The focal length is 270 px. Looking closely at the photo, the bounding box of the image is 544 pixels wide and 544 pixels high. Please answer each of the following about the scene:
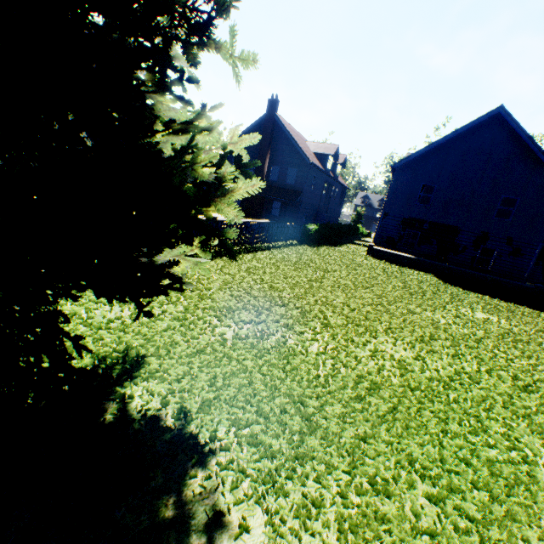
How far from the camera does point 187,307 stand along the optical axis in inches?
235

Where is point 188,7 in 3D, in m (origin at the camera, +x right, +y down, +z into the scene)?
(-0.49, -1.56, 1.60)

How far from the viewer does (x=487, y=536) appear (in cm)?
267

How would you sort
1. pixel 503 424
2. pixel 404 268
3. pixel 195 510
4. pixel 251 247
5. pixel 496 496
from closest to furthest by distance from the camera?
pixel 195 510 < pixel 496 496 < pixel 503 424 < pixel 251 247 < pixel 404 268

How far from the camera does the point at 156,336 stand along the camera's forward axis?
4.70 m

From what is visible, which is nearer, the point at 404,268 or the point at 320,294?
the point at 320,294

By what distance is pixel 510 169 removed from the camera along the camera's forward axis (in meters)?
18.1

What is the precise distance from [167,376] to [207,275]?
1559 mm

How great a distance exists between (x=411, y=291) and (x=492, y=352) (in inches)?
203

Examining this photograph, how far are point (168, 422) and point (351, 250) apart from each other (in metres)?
20.8

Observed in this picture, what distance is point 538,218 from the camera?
17.9m

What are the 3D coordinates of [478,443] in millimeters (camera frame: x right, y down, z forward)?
(2919, 2415, 3836)

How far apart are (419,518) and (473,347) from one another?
6.02 metres

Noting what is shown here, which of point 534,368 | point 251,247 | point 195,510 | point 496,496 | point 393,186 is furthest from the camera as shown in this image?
point 393,186

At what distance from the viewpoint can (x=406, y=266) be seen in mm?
19344

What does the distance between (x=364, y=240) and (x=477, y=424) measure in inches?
1229

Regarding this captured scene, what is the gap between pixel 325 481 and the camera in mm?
2848

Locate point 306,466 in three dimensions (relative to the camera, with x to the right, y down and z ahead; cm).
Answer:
(38, 215, 301)

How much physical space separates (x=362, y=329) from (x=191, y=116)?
19.4ft

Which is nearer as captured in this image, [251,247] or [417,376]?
[417,376]

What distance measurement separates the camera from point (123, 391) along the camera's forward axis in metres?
3.48

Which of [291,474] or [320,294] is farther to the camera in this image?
[320,294]

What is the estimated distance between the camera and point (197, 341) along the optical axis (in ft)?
15.9
